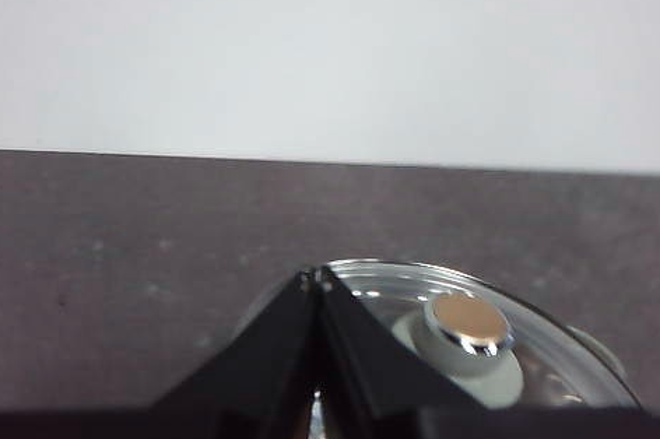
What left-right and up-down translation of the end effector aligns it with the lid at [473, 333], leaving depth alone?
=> That's 3.0 in to the right and 4.6 in down.
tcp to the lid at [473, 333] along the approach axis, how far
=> The lid at [473, 333]: 5.7 in.
